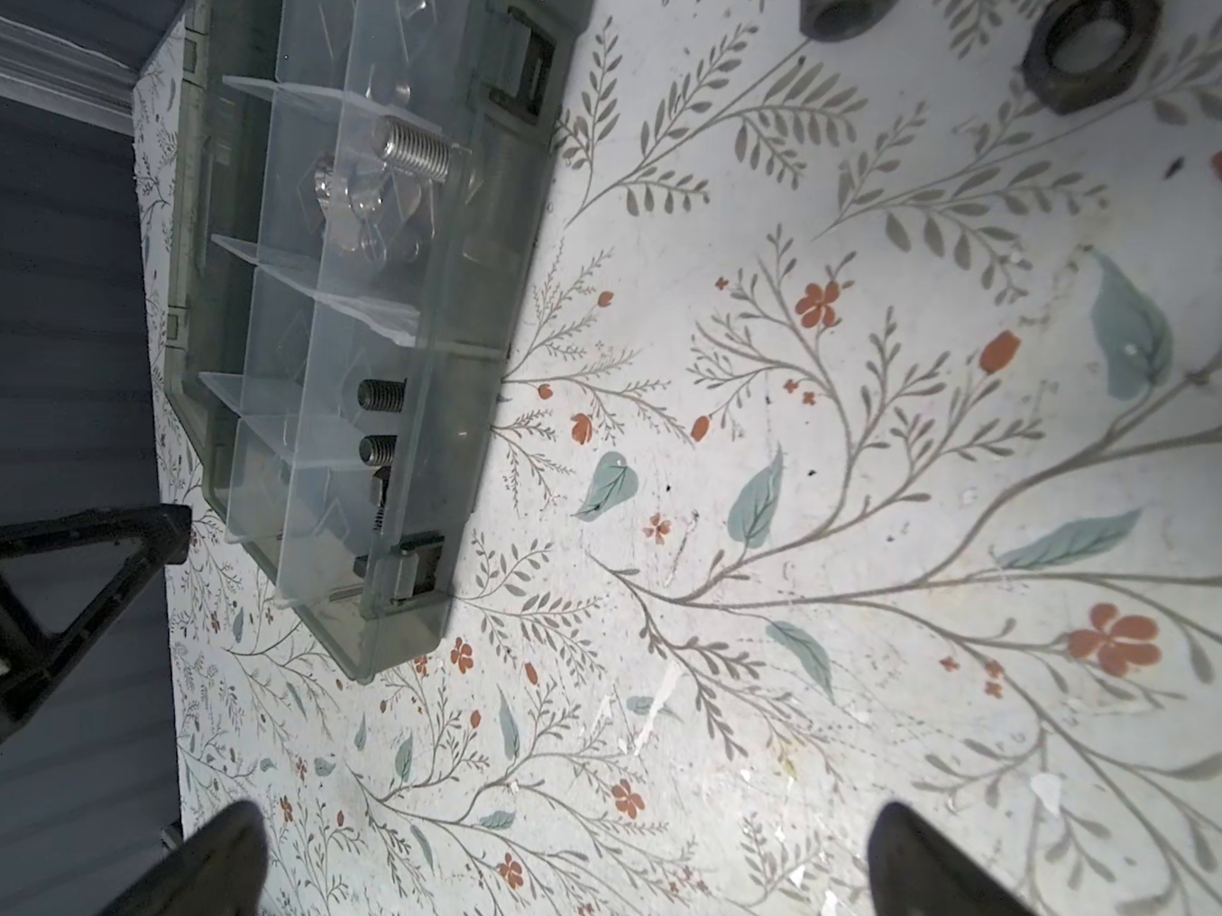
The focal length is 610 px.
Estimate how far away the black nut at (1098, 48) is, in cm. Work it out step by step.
Real size ~ 2.3 cm
Edges: (1044, 12), (1138, 74)
Apparent size = sqrt((1138 - 1044)**2 + (74 - 12)**2) = 113 px
Depth = focal length * real size / apparent size = 610 * 2.3 / 113 = 12.4 cm
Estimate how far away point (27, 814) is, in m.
0.59
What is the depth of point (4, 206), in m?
0.57
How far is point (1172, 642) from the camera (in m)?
0.14
